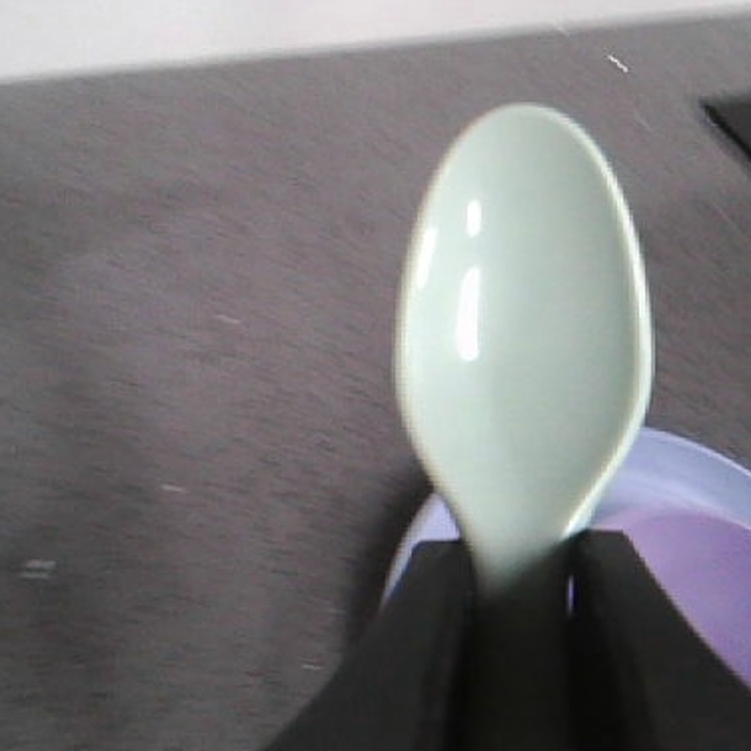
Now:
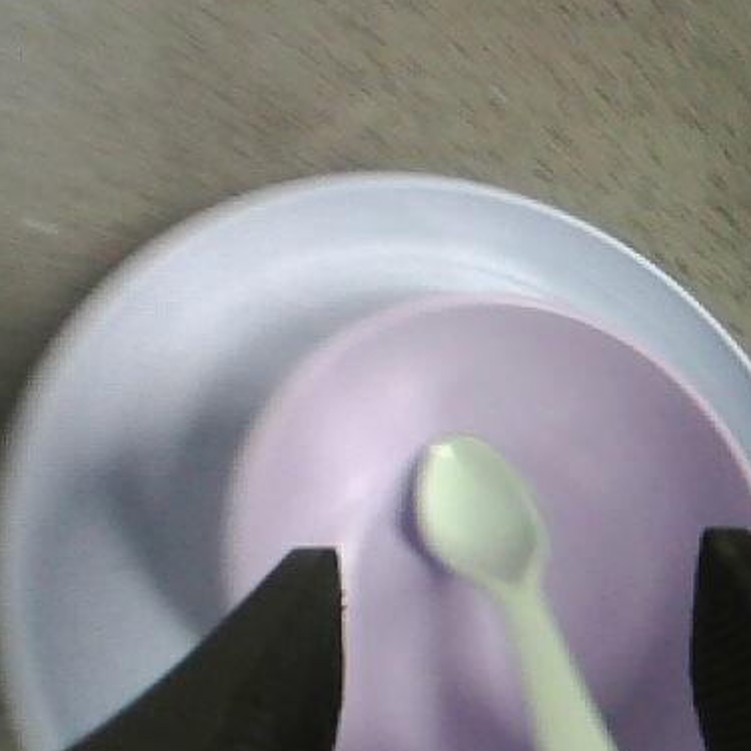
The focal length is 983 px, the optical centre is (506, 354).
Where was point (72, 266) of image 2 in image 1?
hidden
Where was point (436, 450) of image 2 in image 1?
hidden
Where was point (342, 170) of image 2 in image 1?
hidden
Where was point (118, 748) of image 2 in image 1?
on the gripper
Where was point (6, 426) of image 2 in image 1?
hidden
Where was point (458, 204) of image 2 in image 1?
[687, 457]
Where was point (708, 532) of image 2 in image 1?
on the gripper
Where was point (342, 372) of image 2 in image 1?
hidden
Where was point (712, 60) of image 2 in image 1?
out of view
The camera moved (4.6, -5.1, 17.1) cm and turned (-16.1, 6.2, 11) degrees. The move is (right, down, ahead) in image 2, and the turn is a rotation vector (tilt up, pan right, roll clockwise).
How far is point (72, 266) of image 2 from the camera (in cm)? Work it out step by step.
Same point in image 1: hidden, so can't triangulate
Estimated depth ~ 29.5 cm
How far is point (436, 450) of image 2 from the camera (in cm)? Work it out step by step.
Same point in image 1: hidden, so can't triangulate
Estimated depth ~ 29.0 cm
